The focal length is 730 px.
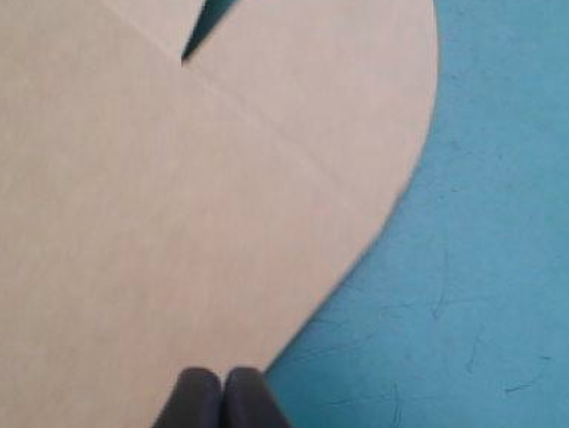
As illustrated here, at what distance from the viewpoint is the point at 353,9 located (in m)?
0.31

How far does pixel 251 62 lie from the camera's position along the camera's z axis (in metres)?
0.29

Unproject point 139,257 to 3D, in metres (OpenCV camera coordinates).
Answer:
(-0.051, 0.015, 0.250)

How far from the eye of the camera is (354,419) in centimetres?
28.2

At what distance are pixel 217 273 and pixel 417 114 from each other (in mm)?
110

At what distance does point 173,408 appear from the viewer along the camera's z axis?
10.0 cm

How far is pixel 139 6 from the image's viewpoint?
0.29 metres

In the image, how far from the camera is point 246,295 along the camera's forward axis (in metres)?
0.26

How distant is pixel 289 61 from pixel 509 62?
89 millimetres

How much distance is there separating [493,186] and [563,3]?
0.08 meters

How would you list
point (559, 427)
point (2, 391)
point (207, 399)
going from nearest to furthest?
point (207, 399) → point (2, 391) → point (559, 427)

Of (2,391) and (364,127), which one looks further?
(364,127)

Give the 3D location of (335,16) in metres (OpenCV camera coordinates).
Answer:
(0.021, -0.082, 0.310)

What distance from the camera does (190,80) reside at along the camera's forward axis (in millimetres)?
276

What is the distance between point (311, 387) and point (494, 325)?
7.4 cm

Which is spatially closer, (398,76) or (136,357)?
(136,357)

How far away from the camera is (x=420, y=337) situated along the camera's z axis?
0.29 meters

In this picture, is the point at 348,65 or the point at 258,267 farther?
the point at 348,65

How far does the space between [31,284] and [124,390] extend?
48 mm

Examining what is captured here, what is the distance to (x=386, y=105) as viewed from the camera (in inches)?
11.96

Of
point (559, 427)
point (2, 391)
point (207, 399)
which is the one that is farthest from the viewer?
point (559, 427)

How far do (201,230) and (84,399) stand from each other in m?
0.07

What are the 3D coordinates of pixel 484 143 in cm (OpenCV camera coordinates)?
(7.9, -2.8, 30.1)
